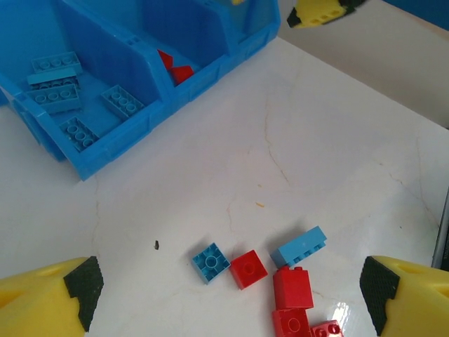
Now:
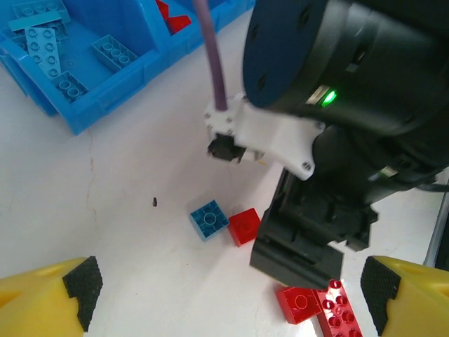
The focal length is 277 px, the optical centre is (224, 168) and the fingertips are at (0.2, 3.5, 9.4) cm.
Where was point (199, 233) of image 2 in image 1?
[202, 276]
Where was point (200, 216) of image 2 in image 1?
[202, 260]
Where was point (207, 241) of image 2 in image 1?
[209, 284]
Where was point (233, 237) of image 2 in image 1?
[236, 279]
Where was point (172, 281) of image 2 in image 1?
[174, 325]
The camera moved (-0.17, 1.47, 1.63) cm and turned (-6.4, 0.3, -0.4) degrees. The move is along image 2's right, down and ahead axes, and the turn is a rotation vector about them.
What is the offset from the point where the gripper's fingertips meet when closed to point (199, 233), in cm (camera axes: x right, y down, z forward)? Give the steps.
In image 1: (202, 276)
Lens distortion: small
Corrected for the turn = (202, 276) rotated by (6.4, -0.3, 0.4) degrees = (201, 242)
Parallax in y = 242 − 233 = 9 px, too small to triangulate
Depth by eye ≈ 29.8 cm
Right of the camera = (x − centre x) × depth ÷ focal length = (199 − 224) × 29.8 ÷ 277 = -2.7 cm
Down from the camera = (y − centre y) × depth ÷ focal length = (233 − 168) × 29.8 ÷ 277 = 7.0 cm
From the fingertips = (right, down, depth) − fingertips = (-2.7, 7.0, 29.8) − (0.2, 3.5, 9.4) = (-2.9, 3.5, 20.4) cm
Would closing now pinch that exact spot? no
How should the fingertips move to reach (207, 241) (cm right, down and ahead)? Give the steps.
In image 1: (209, 284)
Lens distortion: small
Corrected for the turn = (209, 284) rotated by (6.4, -0.3, 0.4) degrees = (207, 249)
Parallax in y = 249 − 241 = 8 px, too small to triangulate
Depth by eye ≈ 30.7 cm
Right of the camera = (x − centre x) × depth ÷ focal length = (207 − 224) × 30.7 ÷ 277 = -1.9 cm
Down from the camera = (y − centre y) × depth ÷ focal length = (241 − 168) × 30.7 ÷ 277 = 8.1 cm
From the fingertips = (right, down, depth) − fingertips = (-1.9, 8.1, 30.7) − (0.2, 3.5, 9.4) = (-2.1, 4.6, 21.3) cm
Would closing now pinch that exact spot? no
